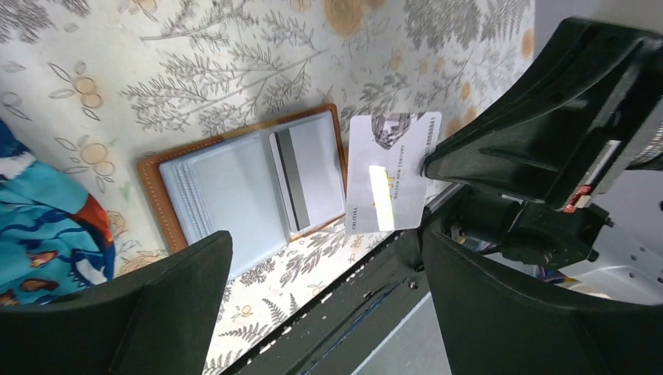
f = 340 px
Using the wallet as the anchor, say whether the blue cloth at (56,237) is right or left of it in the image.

left

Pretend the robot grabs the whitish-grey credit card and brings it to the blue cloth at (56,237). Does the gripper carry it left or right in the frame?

left

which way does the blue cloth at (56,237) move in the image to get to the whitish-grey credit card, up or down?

up

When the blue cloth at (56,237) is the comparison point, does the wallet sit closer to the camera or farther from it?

farther

